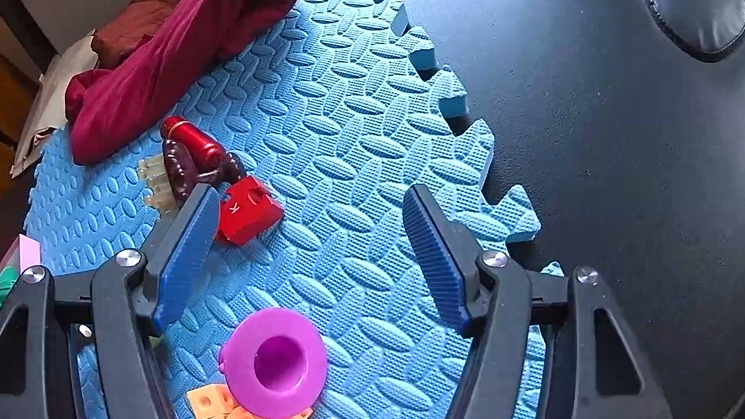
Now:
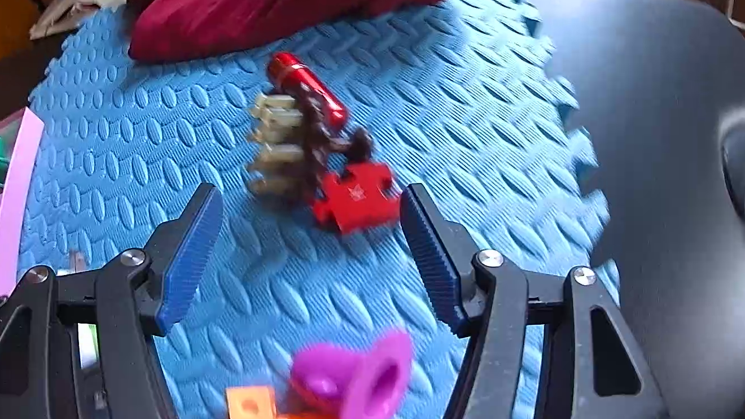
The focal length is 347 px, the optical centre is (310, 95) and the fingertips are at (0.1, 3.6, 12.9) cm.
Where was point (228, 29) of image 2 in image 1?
[134, 114]
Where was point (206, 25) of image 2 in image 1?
[118, 117]
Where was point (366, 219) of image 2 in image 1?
[248, 227]
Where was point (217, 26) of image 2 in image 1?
[126, 114]
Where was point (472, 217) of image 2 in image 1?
[342, 193]
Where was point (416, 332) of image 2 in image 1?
[318, 309]
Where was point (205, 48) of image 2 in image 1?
[123, 136]
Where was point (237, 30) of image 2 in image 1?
[140, 112]
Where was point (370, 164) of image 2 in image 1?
[240, 181]
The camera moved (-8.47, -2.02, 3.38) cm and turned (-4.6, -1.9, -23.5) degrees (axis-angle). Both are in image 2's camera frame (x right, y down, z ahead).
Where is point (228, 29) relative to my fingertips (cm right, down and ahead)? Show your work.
Same point in image 1: (134, 114)
Lens distortion: too large to triangulate
Depth by eye ≈ 28.6 cm
Right of the camera ≈ -6.9 cm
Down from the camera ≈ -5.6 cm
Offset = (right, down, depth) − fingertips = (-6.9, -5.6, 28.6) − (0.1, 3.6, 12.9) = (-7.0, -9.2, 15.7) cm
Between the fingers? no
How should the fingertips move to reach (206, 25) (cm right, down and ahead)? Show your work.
Same point in image 1: (118, 117)
Lens distortion: too large to triangulate
Depth by eye ≈ 29.0 cm
Right of the camera ≈ -9.1 cm
Down from the camera ≈ -6.1 cm
Offset = (right, down, depth) − fingertips = (-9.1, -6.1, 29.0) − (0.1, 3.6, 12.9) = (-9.2, -9.7, 16.1) cm
Between the fingers? no
